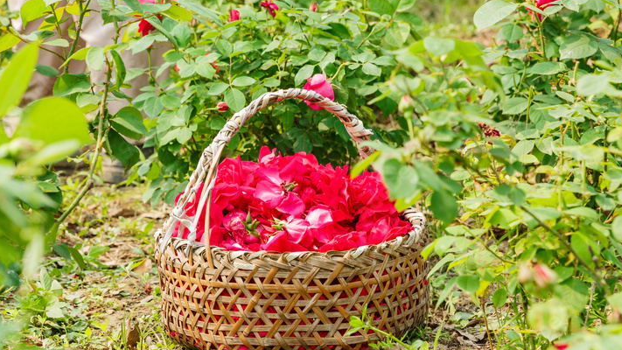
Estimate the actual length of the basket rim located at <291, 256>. About 36.5cm.
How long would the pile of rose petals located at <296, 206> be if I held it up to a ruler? About 31.6cm.
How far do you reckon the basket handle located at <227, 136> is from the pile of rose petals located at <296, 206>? About 14.4cm.
